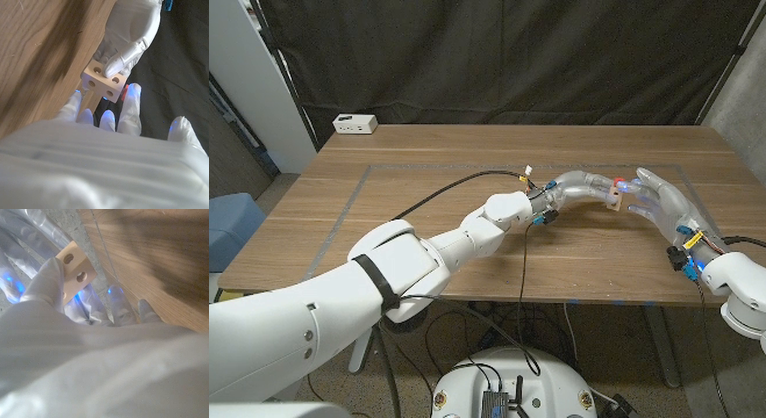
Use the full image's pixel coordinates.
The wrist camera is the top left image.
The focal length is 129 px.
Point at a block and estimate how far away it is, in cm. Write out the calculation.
Location: (103, 82)
Edge pixels: (83, 71), (121, 92)
Size in the image = sqrt((121 - 83)^2 + (92 - 71)^2) = 43 px
Physical size ≈ 6.2 cm
Distance = focal length * physical size / size in the image = 129 * 6.2 / 43 = 18.6 cm
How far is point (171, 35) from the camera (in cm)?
76.1
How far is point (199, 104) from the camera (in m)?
0.73
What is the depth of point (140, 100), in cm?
73.8
